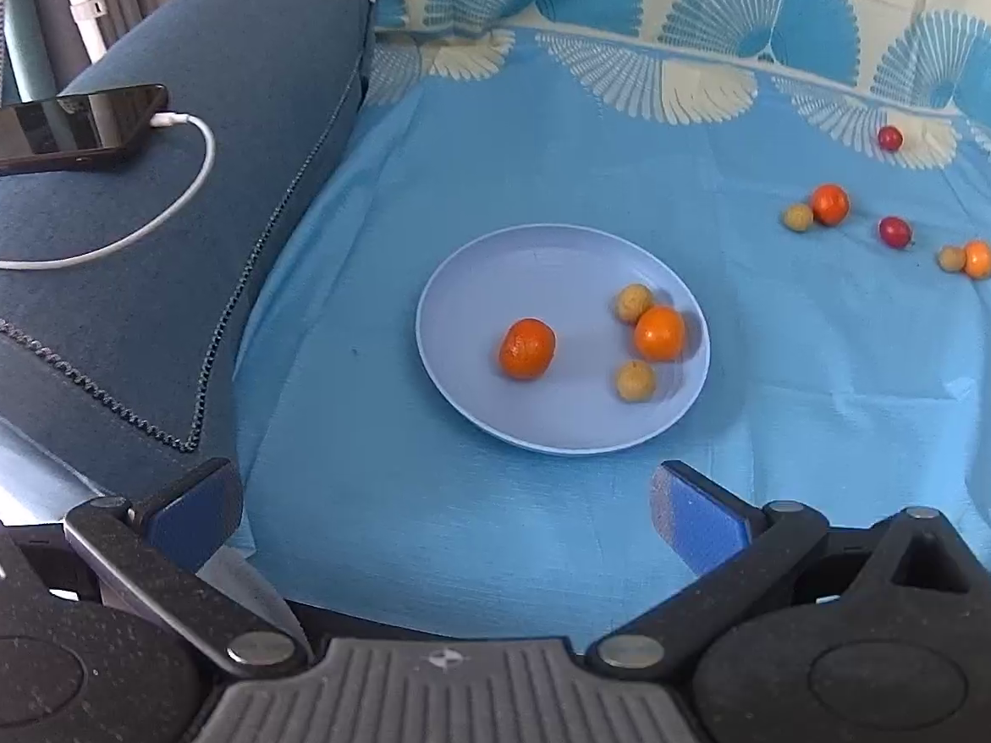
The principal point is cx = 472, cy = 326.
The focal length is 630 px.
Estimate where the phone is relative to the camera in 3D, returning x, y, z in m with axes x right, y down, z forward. (-0.214, -0.114, 0.327)
